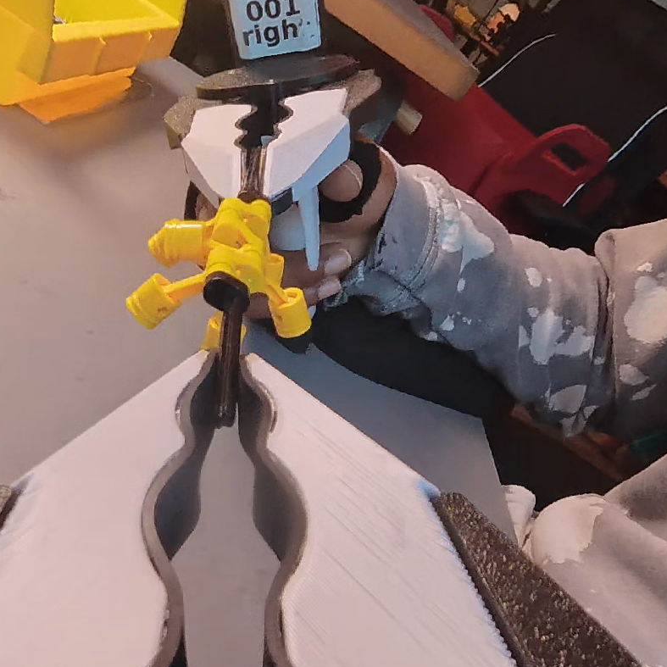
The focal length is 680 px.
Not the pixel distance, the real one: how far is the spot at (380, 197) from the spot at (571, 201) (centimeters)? 107.5
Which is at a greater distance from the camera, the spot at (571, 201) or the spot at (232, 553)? spot at (571, 201)
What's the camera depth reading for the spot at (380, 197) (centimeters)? 37.3
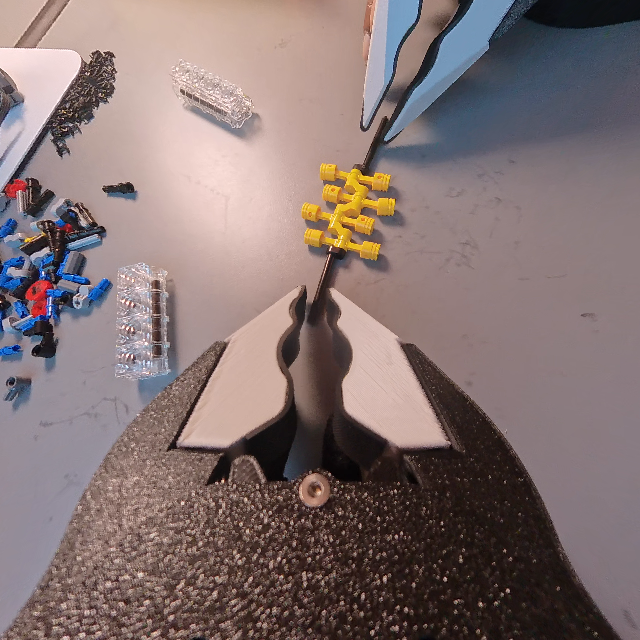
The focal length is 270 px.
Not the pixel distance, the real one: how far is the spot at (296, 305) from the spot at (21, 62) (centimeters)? 39.2
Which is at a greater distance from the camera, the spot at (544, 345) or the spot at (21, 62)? spot at (21, 62)
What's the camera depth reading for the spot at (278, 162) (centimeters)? 18.9
